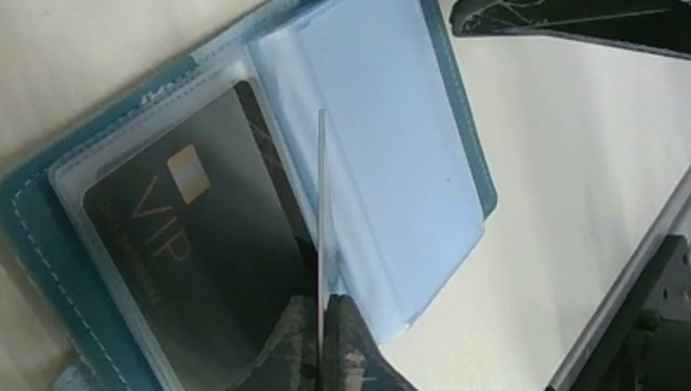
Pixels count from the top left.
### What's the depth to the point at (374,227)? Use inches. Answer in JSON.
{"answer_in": 8.6}

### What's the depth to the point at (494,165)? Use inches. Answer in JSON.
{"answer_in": 11.4}

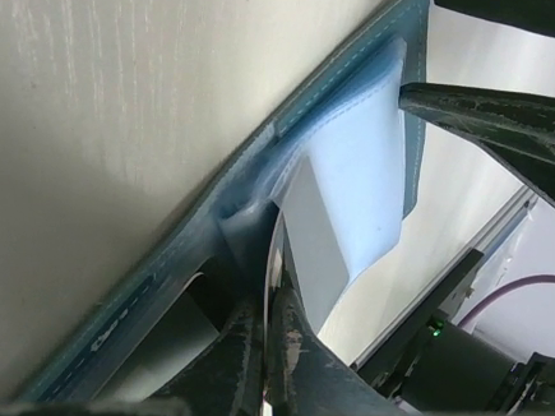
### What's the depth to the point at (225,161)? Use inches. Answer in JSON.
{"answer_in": 4.7}

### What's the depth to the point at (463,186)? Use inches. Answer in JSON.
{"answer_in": 12.1}

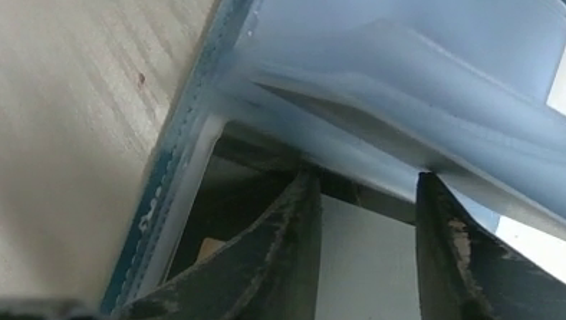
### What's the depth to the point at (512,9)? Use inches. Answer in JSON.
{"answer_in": 6.9}

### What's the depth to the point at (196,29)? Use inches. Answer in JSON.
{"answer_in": 5.8}

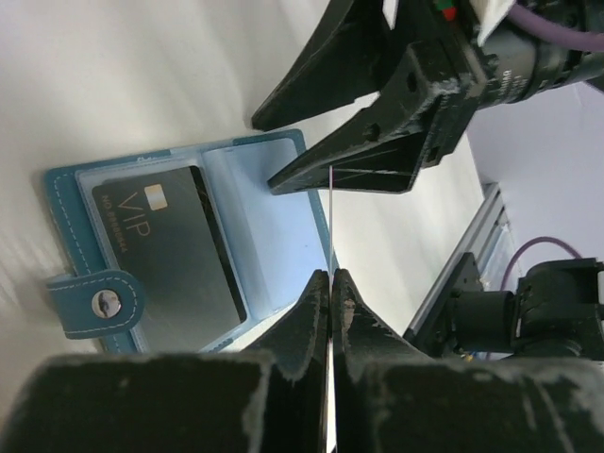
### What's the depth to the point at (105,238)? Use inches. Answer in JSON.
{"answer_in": 6.9}

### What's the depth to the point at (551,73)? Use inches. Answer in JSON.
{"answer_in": 7.0}

